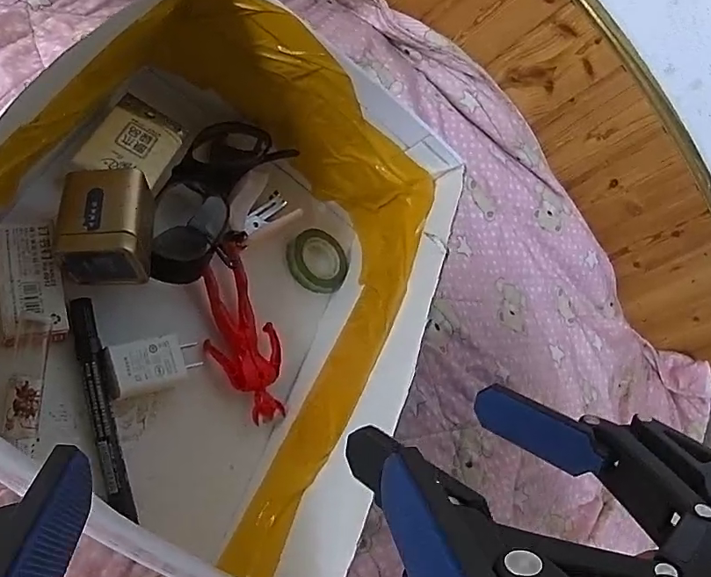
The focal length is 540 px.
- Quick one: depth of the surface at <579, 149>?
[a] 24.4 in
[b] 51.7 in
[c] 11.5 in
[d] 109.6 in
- [a]
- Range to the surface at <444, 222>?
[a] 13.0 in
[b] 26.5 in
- [a]
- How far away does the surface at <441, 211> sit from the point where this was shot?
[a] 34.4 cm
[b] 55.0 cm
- [a]
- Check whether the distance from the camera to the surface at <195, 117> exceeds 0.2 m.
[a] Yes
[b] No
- [a]
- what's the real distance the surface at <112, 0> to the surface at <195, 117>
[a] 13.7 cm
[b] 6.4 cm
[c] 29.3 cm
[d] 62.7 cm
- [a]
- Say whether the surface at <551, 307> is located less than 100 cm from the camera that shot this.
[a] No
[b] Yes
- [b]
